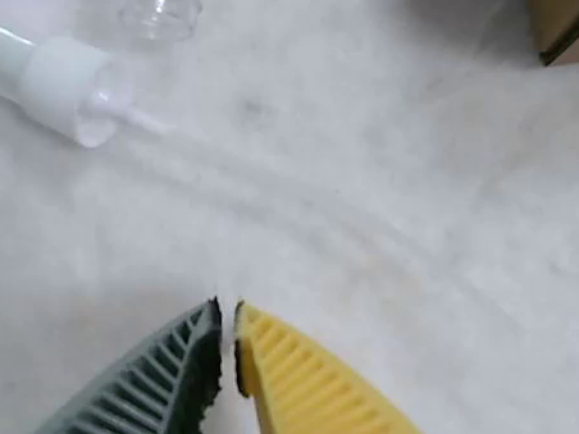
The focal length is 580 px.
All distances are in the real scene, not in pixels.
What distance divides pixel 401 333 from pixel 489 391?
0.082ft

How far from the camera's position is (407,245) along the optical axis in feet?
0.50

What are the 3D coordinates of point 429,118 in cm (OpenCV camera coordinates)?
(3.8, -2.7, 15.9)

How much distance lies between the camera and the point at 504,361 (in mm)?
147

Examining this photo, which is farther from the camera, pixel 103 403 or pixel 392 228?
pixel 392 228

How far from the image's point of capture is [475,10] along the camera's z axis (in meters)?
0.16

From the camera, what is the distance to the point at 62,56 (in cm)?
13.5

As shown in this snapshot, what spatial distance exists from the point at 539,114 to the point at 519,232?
1.28 inches

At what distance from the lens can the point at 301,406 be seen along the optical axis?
9.8 centimetres

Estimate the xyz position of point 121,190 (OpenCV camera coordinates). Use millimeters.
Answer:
(-45, -7, 153)

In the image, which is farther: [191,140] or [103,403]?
[191,140]

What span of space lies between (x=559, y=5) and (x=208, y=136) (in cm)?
9.4

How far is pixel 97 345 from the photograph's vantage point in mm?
147

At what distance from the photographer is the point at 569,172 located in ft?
0.51

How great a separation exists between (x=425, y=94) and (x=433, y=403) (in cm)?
8.1

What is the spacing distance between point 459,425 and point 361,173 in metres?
0.07

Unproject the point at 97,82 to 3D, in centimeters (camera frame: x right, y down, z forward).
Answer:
(-4.6, -3.2, 13.7)

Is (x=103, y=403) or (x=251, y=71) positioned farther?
(x=251, y=71)

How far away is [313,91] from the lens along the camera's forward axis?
160 mm

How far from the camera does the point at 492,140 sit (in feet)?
0.52

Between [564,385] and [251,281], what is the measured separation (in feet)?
0.27
